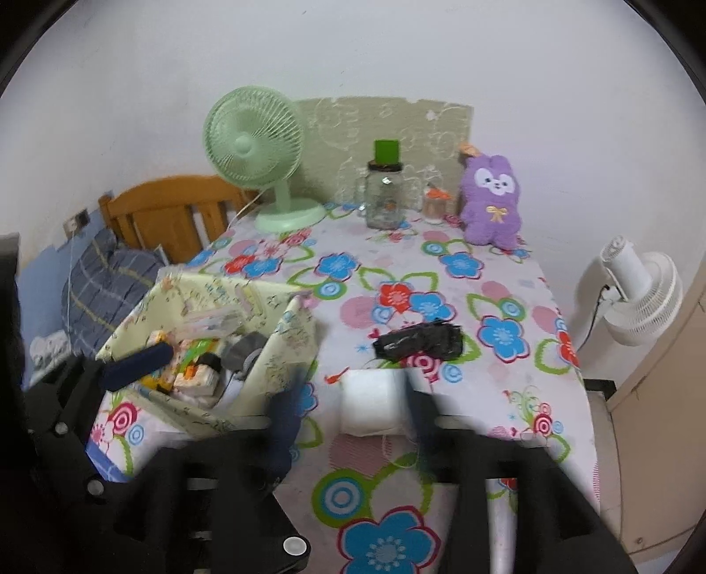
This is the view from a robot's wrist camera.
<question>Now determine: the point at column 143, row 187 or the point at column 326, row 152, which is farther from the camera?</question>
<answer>The point at column 143, row 187</answer>
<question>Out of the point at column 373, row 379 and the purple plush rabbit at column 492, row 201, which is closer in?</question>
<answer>The point at column 373, row 379</answer>
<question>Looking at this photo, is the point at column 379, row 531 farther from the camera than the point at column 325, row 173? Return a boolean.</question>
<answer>False</answer>
